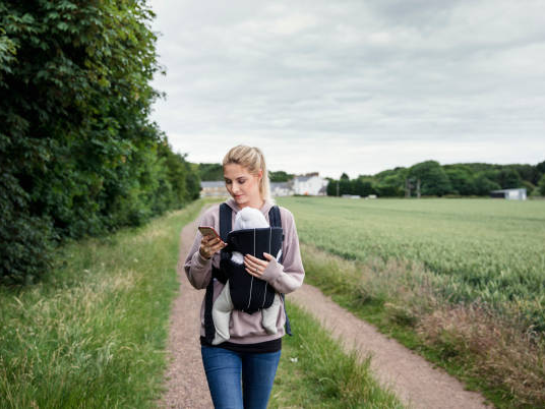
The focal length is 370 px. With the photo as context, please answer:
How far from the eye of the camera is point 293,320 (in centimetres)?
622

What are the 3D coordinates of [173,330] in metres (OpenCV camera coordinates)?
(-1.70, 2.15, 6.43)

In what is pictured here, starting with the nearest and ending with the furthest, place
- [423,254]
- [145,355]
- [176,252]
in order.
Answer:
[145,355] < [423,254] < [176,252]

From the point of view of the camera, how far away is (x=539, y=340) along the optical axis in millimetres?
5429

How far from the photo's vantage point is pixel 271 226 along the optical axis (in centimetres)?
207

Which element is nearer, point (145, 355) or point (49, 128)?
point (145, 355)

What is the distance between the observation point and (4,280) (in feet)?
20.5

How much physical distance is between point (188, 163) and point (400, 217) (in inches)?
1582

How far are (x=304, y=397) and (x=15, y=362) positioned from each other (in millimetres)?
2856

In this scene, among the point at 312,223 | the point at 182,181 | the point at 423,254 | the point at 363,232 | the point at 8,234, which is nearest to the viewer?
the point at 8,234

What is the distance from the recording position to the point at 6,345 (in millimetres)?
3949

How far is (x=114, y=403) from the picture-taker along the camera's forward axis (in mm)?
3424

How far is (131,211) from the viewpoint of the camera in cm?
2004

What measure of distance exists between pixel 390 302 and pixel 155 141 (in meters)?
7.36

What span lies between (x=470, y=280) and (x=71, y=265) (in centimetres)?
938

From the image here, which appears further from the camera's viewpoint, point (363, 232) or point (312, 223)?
point (312, 223)

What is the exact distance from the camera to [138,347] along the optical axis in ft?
16.3

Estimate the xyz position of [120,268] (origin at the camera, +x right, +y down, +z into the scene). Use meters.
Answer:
(-3.51, 1.47, 8.68)

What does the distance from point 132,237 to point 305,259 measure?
23.8ft

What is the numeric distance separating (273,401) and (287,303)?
3299 mm

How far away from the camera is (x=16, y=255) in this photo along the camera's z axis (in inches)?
226

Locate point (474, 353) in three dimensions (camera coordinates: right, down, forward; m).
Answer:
(2.88, 2.13, 5.30)

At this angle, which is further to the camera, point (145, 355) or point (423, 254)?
point (423, 254)
